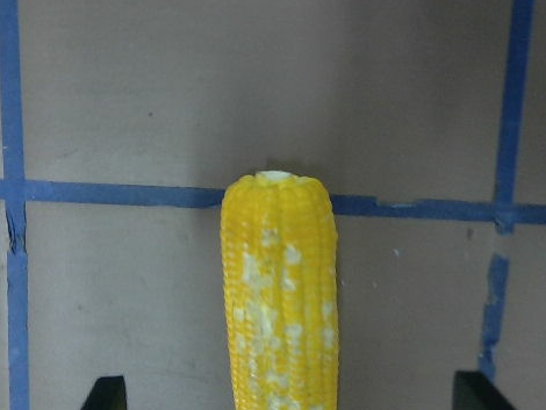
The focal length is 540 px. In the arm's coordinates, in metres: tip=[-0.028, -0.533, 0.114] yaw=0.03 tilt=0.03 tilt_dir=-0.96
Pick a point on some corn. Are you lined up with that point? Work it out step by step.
Corn: pixel (278, 229)
Where the gripper would land: (272, 314)
Error right in the image ≈ 0.002 m
Error up in the image ≈ 0.036 m
Image right, in the arm's axes = (cos(yaw), sin(yaw)) = (cos(0.03), sin(0.03)) = (1.000, 0.030)
Image up, in the arm's axes = (-sin(yaw), cos(yaw)) = (-0.030, 1.000)
Move = error right · image right + error up · image up = 0.002 · (1.000, 0.030) + 0.036 · (-0.030, 1.000) = (0.001, 0.036) m
Goal = tip + move = (-0.028, -0.533) + (0.001, 0.036) = (-0.027, -0.497) m
Distance to move = √(0.001² + 0.036²) = 0.036 m
Lined up (within 0.02 m)? 0.036 ≥ 0.02, so no
